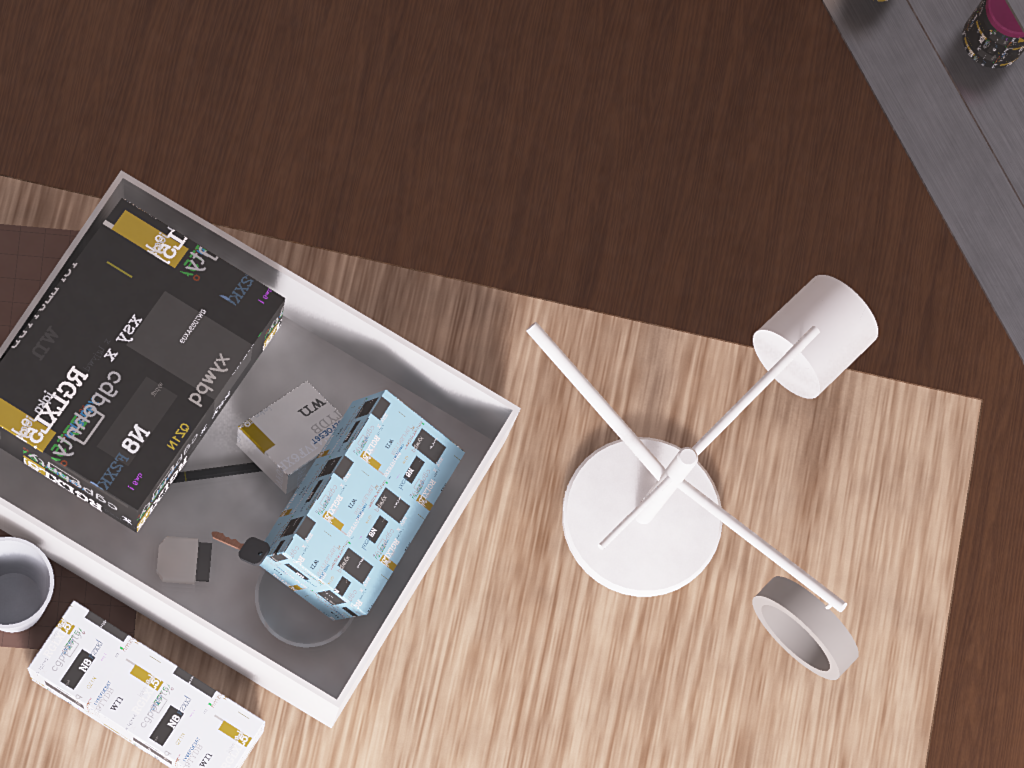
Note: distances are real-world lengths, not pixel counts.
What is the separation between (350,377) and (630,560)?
29.9 cm

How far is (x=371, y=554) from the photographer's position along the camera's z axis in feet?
7.227

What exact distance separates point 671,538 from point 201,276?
0.480 m

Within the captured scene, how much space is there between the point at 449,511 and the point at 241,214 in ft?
3.631

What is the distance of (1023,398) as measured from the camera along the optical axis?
11.157ft

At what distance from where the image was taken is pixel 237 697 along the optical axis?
226.4cm

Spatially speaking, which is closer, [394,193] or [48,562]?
[48,562]

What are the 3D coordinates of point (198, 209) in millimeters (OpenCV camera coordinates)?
(-400, -222, 3336)

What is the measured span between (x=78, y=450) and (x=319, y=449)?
22.8cm

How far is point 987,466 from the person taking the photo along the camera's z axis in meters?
3.370

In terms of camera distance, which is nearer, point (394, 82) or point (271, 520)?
point (271, 520)

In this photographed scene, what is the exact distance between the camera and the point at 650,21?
11.415 ft

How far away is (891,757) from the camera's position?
91.26 inches

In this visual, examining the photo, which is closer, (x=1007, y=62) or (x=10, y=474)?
(x=10, y=474)

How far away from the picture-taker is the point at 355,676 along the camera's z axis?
2158 mm

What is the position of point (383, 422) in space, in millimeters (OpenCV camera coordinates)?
(-109, 33, 2227)

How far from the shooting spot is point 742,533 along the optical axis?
2155mm
